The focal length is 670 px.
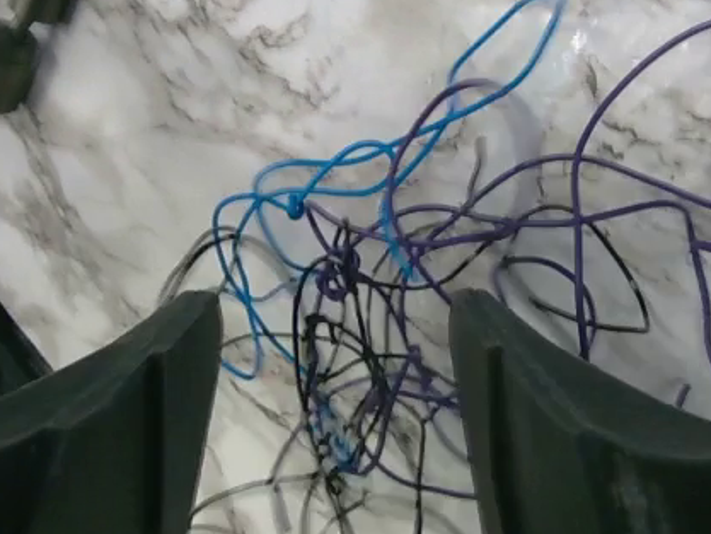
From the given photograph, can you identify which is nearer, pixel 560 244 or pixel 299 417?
pixel 560 244

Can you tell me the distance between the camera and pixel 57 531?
0.073 metres

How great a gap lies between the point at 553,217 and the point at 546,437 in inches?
5.11

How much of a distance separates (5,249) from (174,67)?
0.518ft

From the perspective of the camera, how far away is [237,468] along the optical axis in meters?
0.278

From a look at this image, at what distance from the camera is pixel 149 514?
10.1cm

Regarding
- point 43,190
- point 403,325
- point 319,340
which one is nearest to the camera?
point 403,325

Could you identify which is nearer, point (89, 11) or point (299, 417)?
point (299, 417)

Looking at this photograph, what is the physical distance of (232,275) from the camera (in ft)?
0.893

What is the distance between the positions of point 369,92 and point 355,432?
12.0 centimetres

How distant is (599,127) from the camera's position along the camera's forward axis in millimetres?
189

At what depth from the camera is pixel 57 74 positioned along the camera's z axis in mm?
330

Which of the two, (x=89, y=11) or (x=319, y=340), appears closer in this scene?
(x=319, y=340)

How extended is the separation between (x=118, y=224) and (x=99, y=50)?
0.083 meters

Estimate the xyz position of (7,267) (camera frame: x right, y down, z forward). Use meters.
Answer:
(-0.189, 0.000, 0.363)

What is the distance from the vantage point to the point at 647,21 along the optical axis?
179 millimetres

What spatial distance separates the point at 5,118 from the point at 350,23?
0.225 meters

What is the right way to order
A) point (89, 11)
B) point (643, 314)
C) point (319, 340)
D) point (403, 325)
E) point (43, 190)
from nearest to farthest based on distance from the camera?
point (643, 314)
point (403, 325)
point (319, 340)
point (89, 11)
point (43, 190)

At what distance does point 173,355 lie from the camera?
0.364ft

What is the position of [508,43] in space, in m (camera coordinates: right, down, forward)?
(0.047, -0.069, 0.201)

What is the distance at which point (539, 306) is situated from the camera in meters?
0.203

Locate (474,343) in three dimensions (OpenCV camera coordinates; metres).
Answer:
(0.023, 0.014, 0.128)

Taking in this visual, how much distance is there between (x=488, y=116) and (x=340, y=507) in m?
0.149
